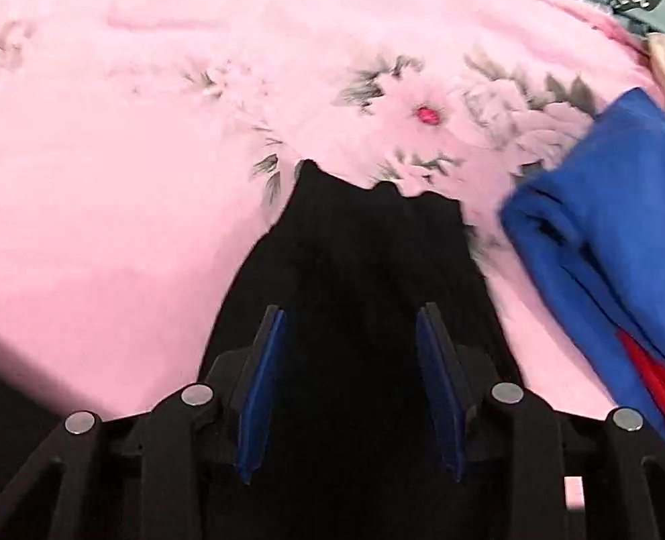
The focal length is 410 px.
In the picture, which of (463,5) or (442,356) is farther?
(463,5)

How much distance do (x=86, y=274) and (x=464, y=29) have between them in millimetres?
309

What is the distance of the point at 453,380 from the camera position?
0.268ft

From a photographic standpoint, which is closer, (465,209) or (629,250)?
(629,250)

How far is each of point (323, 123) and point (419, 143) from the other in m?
0.059

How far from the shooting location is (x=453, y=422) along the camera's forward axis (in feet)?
0.240

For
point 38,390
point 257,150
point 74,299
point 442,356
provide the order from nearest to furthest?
point 442,356, point 38,390, point 74,299, point 257,150

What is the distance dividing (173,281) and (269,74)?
14.2cm

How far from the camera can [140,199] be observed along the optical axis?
7.61 inches

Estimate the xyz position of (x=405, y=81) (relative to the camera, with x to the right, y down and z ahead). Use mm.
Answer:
(48, -125, 251)

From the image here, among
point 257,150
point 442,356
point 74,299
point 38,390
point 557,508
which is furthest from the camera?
point 257,150

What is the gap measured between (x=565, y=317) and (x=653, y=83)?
33.2cm

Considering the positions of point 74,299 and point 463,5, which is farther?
point 463,5

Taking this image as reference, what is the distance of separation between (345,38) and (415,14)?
6.4 cm

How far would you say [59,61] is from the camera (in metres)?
0.211

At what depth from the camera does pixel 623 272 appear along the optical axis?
0.175 meters

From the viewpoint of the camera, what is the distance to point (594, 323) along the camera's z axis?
0.648 ft

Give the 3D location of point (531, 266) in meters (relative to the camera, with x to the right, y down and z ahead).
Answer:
(0.107, 0.001, 0.205)

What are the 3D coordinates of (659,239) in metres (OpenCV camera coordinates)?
(0.184, -0.010, 0.179)

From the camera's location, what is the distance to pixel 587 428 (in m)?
0.067

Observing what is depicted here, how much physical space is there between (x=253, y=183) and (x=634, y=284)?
20.8 cm

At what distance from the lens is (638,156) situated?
186 mm

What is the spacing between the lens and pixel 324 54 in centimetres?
24.6
